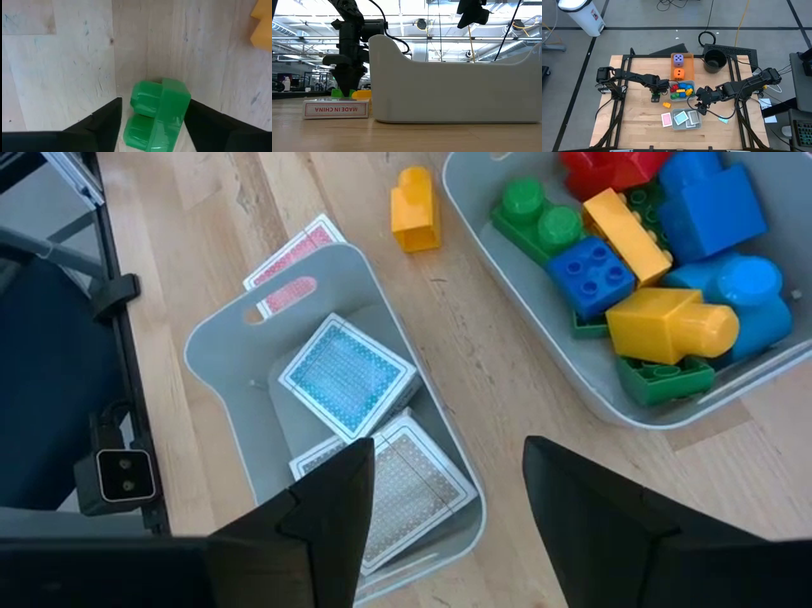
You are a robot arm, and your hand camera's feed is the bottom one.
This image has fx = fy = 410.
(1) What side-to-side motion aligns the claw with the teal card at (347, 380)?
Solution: It's 52mm left.
